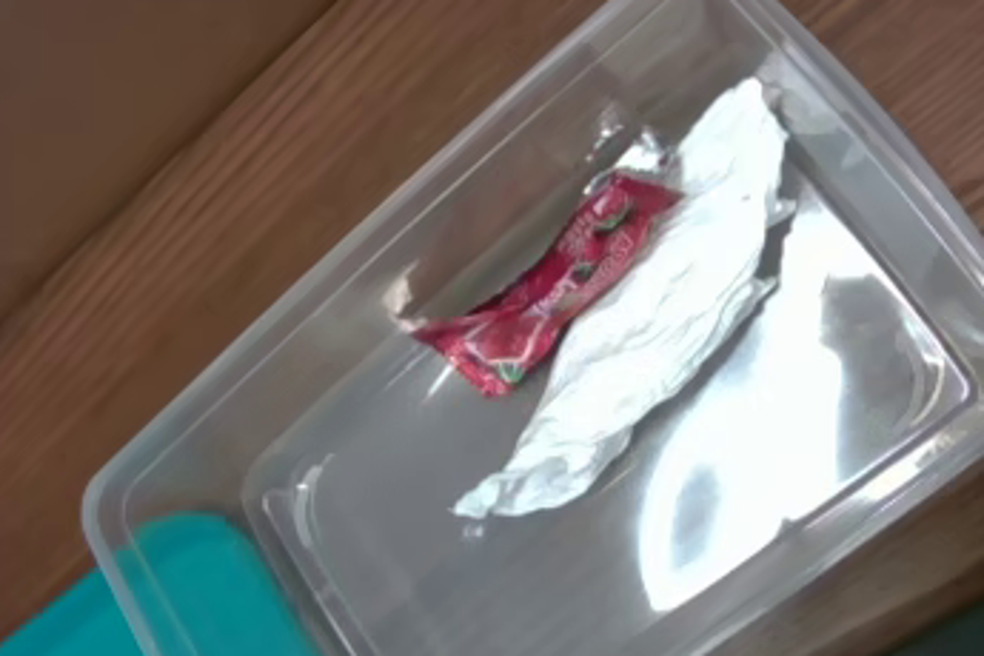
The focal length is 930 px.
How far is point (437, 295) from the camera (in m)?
0.414
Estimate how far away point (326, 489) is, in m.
0.445
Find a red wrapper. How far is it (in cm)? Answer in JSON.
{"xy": [497, 340], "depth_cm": 38.8}
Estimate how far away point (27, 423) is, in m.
0.510
